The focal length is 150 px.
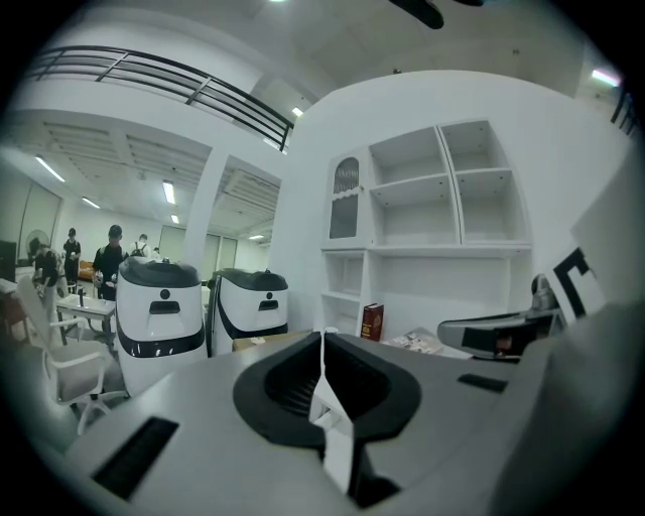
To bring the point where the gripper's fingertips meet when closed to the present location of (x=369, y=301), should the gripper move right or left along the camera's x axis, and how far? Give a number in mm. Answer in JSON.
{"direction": "right", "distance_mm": 243}

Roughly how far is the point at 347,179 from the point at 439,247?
643 mm

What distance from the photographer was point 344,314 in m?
1.045

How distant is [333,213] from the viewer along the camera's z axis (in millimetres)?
909

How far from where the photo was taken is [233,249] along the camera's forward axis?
202.62 inches

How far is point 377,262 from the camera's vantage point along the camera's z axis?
833 mm

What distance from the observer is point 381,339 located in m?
0.843

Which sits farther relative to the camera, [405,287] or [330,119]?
[330,119]

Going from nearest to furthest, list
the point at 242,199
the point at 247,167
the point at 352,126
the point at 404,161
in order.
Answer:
1. the point at 404,161
2. the point at 352,126
3. the point at 247,167
4. the point at 242,199

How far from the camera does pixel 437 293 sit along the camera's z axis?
2.237ft

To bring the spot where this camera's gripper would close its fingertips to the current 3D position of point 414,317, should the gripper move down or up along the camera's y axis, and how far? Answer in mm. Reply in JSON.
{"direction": "down", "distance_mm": 289}

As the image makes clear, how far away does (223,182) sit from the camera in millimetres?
2469

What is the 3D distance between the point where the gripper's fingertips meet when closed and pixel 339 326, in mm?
1032

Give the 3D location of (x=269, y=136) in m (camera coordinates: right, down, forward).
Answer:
(-0.857, -1.993, 2.064)

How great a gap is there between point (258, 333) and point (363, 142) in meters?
1.786

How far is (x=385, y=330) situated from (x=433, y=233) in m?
0.634

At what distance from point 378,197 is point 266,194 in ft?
8.979

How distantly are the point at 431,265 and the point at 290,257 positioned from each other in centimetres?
129.2

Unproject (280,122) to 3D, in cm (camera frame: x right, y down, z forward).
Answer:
(-75.6, -249.9, 223.4)

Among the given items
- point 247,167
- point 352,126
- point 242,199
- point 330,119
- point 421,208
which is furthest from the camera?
point 242,199

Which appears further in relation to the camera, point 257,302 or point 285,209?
point 285,209

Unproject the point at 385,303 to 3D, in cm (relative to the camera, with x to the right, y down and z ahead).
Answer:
(39.2, 29.0, 87.2)

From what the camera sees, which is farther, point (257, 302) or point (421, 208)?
point (257, 302)

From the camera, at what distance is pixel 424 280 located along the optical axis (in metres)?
0.739

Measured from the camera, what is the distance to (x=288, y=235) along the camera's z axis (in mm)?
1712

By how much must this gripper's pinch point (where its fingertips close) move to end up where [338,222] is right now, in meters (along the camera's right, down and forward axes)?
(0.089, -0.255, 0.762)

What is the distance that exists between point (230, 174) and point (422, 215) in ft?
9.681
